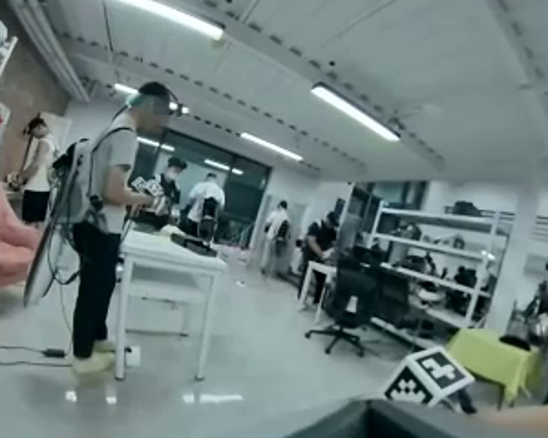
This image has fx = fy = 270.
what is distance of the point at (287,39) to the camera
279.9 cm

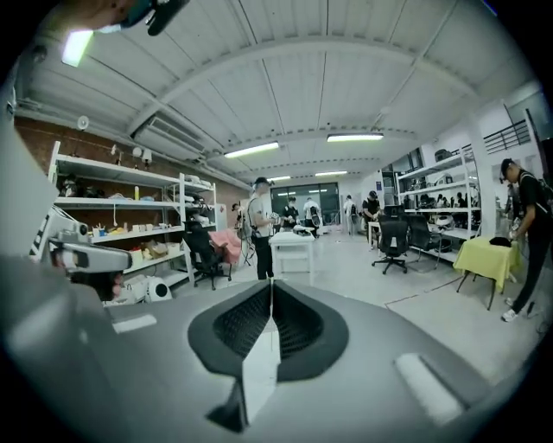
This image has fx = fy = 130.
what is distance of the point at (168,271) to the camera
225.2 cm

